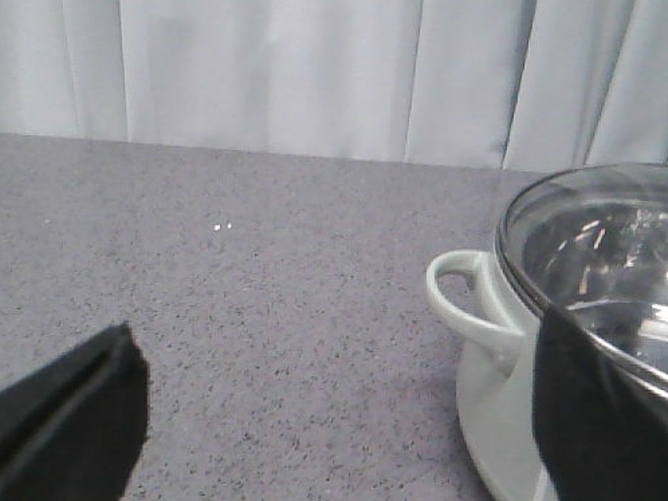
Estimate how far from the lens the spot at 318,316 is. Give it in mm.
508 mm.
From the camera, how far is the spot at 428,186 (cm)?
72.5 cm.
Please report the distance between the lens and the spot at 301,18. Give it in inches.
27.3 in.
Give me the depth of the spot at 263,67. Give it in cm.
72.5 cm.
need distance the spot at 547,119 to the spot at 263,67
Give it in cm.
32.6 cm.
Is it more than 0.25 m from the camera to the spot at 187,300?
Yes.
